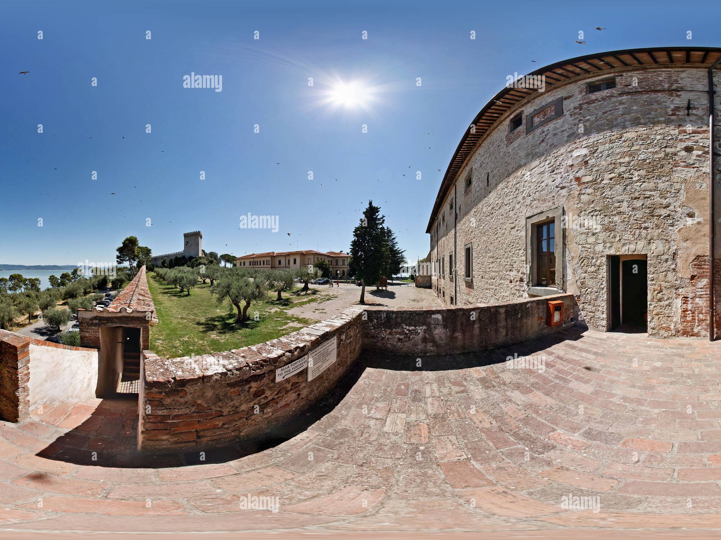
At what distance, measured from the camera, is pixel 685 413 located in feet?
11.3

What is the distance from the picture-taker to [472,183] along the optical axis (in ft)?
47.9

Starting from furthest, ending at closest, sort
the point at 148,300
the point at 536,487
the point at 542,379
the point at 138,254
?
the point at 138,254 → the point at 148,300 → the point at 542,379 → the point at 536,487

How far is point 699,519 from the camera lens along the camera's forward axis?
2164 millimetres

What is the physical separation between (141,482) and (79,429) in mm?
1758

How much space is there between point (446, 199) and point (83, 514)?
22.3 metres

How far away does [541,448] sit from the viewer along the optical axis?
3.19 metres

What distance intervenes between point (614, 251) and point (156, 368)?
27.9 ft

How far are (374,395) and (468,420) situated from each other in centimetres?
131

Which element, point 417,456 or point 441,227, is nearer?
point 417,456

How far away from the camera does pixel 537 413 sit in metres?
3.83

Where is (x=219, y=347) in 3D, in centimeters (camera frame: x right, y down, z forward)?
(-604, 358, 1654)

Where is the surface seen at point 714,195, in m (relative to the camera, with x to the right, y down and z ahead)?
(7.73, -1.62, 5.77)

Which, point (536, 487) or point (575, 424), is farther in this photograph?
point (575, 424)

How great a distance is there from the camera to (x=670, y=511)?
2276mm

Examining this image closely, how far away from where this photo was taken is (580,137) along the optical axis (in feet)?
23.8

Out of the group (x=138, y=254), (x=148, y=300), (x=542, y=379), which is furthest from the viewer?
(x=138, y=254)

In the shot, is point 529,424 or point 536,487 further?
point 529,424

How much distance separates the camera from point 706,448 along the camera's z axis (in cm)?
283

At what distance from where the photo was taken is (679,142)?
5984 millimetres

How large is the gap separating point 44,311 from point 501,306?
30951mm

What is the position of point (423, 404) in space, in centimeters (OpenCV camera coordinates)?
(90, 176, 418)

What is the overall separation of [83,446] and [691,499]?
5.95m
